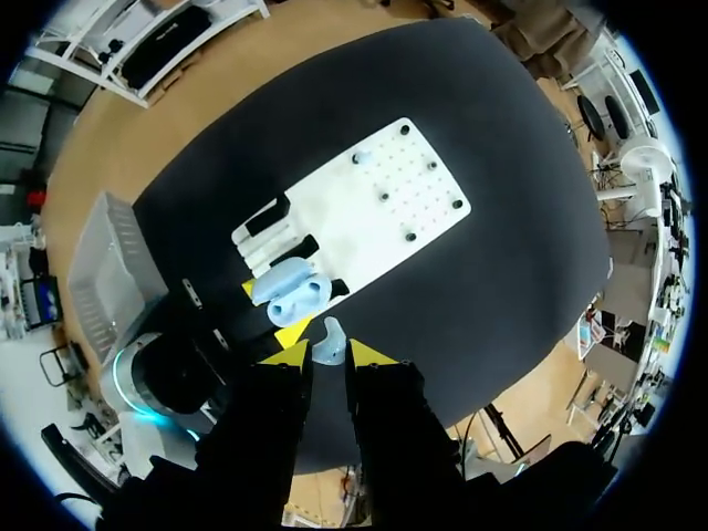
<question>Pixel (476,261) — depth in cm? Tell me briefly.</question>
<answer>Roughly 28.9 centimetres from the viewpoint.</answer>
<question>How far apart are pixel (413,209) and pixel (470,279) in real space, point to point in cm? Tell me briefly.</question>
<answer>Straight line: 12.9 centimetres.</answer>
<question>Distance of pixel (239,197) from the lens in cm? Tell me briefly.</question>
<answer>Somewhere near 30.4 centimetres.</answer>
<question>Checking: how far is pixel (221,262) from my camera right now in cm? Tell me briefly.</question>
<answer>About 31.2 centimetres from the camera.</answer>
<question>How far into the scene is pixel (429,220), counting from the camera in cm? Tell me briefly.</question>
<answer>I'd say 28.4 centimetres.</answer>
